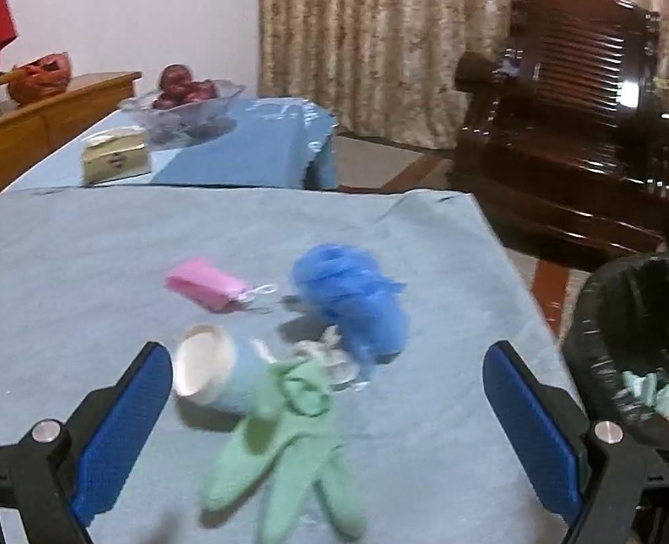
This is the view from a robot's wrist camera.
Q: Of the point located at (281, 453) and the spot at pixel (78, 79), which has the smaller depth? Answer in a sentence.
A: Looking at the point located at (281, 453) and the spot at pixel (78, 79), the camera sits closer to the point located at (281, 453).
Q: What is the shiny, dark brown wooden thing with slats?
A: A wooden chair
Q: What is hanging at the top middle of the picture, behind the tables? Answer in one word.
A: Curtain
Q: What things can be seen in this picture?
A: There is a rubber glove, a crumpled blue item, a small pink bundle, a paper cup, a bowl of fruit, a box, a wooden chair, a curtain and a black bin on view around a covered table.
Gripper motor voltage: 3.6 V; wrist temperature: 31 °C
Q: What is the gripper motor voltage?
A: The gripper motor voltage is 3.6 V.
Q: what's the real distance the spot at pixel (78, 79) to the point located at (281, 453)
A rough figure will do. Answer in a sentence.
A: The real-world distance between the spot at pixel (78, 79) and the point located at (281, 453) is approximately 1723 mm.
